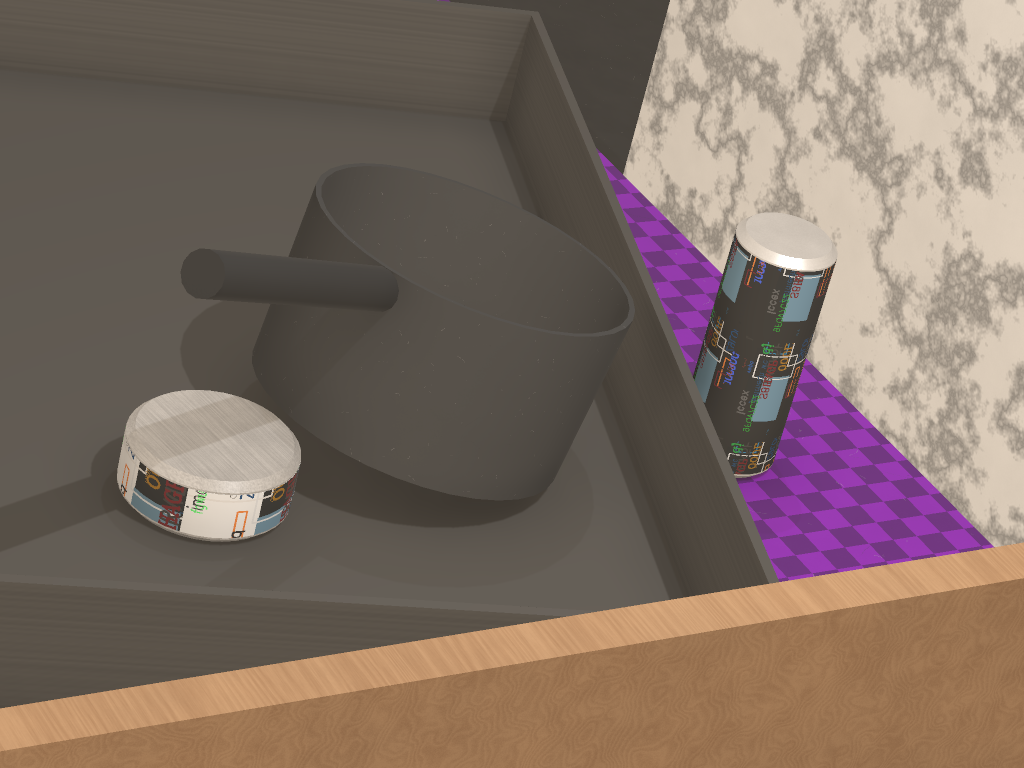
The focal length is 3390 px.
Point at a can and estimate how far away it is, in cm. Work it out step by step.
Position in the image: (208, 465)
Endpoints: (121, 448), (295, 483)
Apparent size = √((295 - 121)² + (483 - 448)²) = 177 px
Actual size ≈ 8.4 cm
Distance = focal length · actual size / apparent size = 3390 · 8.4 / 177 = 160.9 cm
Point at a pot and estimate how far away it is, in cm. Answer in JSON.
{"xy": [420, 347], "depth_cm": 160.4}
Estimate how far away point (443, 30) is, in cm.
199.8
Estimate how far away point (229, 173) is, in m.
1.912
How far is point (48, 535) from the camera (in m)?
1.582
